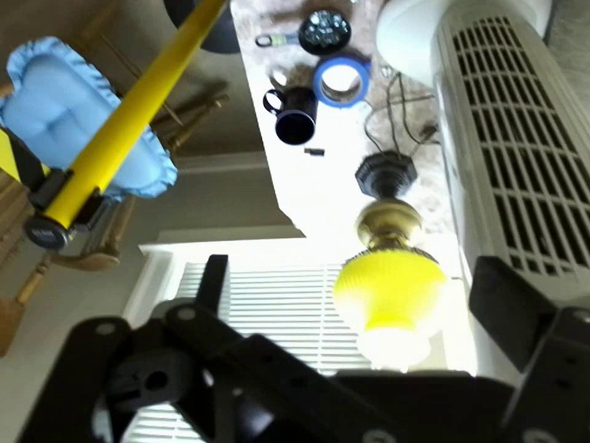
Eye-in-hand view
Based on this photo, what's the distance between the surface at [259, 71] and the surface at [112, 127]? Don't use digits.

thirty-one centimetres

Find the dark mug and give the pixel.

[295, 117]

